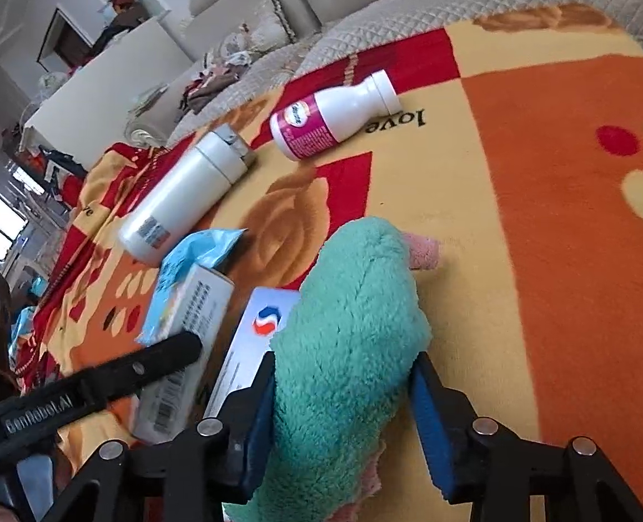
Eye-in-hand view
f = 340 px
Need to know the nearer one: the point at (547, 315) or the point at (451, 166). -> the point at (547, 315)
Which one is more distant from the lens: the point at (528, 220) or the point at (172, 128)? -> the point at (172, 128)
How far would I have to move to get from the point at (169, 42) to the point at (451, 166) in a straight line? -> approx. 239.3 cm
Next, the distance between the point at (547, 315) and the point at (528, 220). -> approx. 5.4 cm
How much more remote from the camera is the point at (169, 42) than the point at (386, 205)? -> approx. 157.2 cm
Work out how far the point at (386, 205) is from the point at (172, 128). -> approx. 172.4 cm
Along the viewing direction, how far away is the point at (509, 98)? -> approx. 20.8 cm
